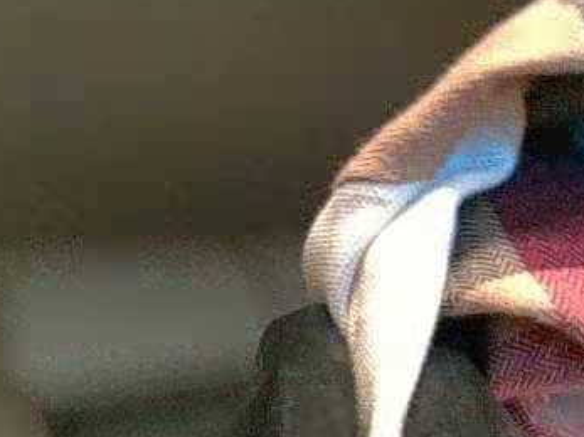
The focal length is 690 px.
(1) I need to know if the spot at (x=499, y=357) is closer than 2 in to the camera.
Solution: No.
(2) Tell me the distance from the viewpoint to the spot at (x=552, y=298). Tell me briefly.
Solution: 3.0 in or so.
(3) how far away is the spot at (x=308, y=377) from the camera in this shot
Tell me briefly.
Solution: Roughly 2.7 in from the viewpoint.
